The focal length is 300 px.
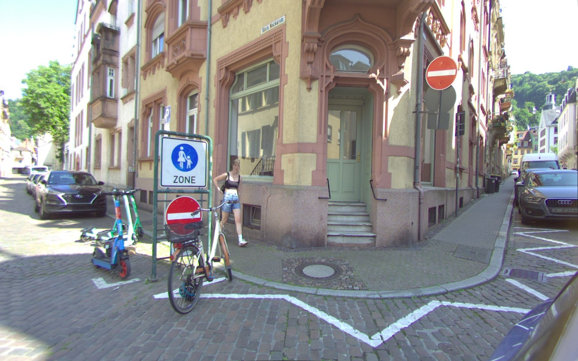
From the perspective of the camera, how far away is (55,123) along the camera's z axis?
43342 mm

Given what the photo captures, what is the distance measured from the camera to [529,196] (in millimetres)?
8632

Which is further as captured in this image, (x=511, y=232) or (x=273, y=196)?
(x=511, y=232)

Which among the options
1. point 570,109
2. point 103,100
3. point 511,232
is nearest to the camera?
point 511,232

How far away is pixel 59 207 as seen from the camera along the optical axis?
9607 mm

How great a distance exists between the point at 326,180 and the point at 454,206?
5065mm

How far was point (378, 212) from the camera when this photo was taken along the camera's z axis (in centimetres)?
586

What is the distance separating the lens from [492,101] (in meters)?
21.6

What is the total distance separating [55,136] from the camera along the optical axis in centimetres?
4292

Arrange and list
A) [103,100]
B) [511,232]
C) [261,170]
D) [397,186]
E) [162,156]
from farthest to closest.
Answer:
[103,100] → [261,170] → [511,232] → [397,186] → [162,156]

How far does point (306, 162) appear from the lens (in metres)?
5.92

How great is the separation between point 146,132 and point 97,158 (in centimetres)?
992

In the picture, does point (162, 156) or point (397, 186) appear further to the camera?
point (397, 186)

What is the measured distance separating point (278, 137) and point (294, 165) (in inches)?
30.8

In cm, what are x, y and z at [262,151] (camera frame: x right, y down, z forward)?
(-70, -79, 954)

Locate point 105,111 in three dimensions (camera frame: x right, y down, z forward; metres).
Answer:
(-9.31, -3.26, 15.51)

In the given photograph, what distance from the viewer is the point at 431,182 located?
29.3 feet

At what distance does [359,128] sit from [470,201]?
8312 millimetres

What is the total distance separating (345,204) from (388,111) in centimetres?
206

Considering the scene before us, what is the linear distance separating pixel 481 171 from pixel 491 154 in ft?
18.3

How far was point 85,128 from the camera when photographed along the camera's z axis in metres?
22.9

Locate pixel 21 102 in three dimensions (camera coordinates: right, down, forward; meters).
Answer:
(-37.22, -10.18, 42.23)

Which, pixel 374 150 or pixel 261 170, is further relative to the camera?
pixel 261 170
